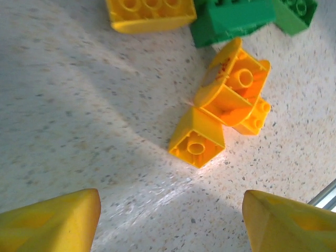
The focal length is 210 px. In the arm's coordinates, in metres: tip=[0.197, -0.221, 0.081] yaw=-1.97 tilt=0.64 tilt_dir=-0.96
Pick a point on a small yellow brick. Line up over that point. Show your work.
Small yellow brick: at (197, 139)
Spot straight below the gripper: (138, 174)
Error right in the image ≈ 0.039 m
Error up in the image ≈ 0.027 m
Image right, in the arm's axes = (cos(yaw), sin(yaw)) = (cos(-1.97), sin(-1.97)) = (-0.389, -0.921)
Image up, in the arm's axes = (-sin(yaw), cos(yaw)) = (0.921, -0.389)
Move = error right × image right + error up × image up = 0.039 × (-0.389, -0.921) + 0.027 × (0.921, -0.389) = (0.010, -0.046) m
Goal = tip + move = (0.197, -0.221) + (0.010, -0.046) = (0.207, -0.267) m
Distance to move = √(0.010² + (-0.046)²) = 0.047 m
Lined up to begin with (within 0.02 m)? 0.047 ≥ 0.02, so no
